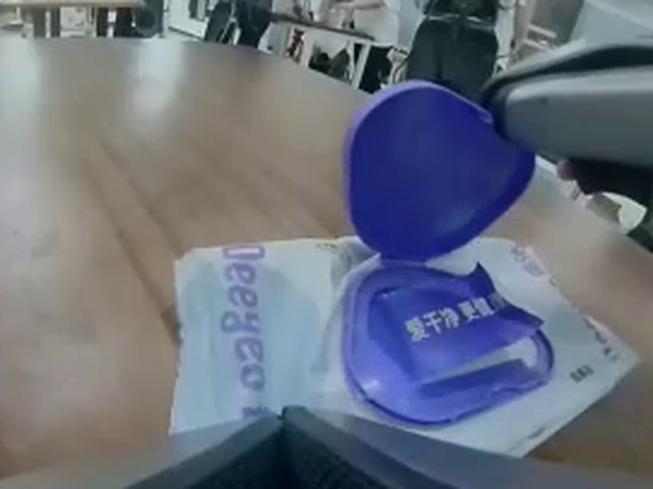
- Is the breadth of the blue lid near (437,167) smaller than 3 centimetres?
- no
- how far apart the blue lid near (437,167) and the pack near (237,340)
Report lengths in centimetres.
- Just about 10.4 centimetres.
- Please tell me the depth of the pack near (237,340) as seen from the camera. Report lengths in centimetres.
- The camera is 12.3 centimetres from the pack near (237,340).
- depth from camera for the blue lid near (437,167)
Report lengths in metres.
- The depth is 0.141 metres.
